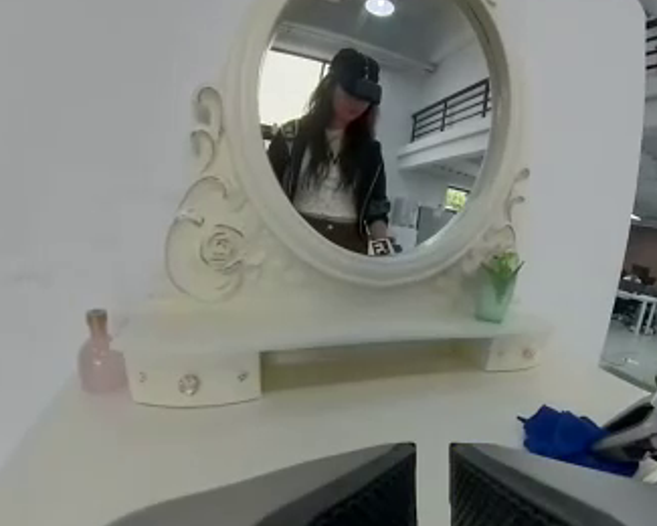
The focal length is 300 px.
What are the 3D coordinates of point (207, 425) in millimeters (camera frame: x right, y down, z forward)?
(-157, 189, 354)

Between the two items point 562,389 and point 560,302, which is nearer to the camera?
point 562,389

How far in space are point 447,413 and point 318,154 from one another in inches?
17.75

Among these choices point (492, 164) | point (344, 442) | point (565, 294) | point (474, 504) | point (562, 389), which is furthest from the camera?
point (565, 294)

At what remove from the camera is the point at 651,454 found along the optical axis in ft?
0.502

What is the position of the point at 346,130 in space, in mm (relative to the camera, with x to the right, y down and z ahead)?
(22, -227, 518)

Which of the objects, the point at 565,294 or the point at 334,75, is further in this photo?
the point at 565,294

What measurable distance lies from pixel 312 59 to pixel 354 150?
17.1cm

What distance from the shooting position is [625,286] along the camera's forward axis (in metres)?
3.286

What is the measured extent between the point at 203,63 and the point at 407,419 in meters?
0.579

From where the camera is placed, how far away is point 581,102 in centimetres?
55.7

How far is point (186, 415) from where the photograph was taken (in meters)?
0.369

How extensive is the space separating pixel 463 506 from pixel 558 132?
78.7 centimetres

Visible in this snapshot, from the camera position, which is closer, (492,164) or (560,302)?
(492,164)

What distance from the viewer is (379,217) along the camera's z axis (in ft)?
1.801

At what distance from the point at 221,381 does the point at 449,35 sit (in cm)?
72.8

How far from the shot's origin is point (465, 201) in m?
0.580

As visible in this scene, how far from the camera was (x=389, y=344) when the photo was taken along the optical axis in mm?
547

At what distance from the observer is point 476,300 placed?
53.1cm

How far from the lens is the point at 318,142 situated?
508 millimetres

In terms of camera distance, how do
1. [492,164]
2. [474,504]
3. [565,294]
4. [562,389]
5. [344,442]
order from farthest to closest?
[565,294] > [492,164] > [562,389] > [344,442] > [474,504]

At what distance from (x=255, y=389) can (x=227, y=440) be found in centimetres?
8.3

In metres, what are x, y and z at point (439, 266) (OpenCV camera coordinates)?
(0.202, 0.004, 0.539)
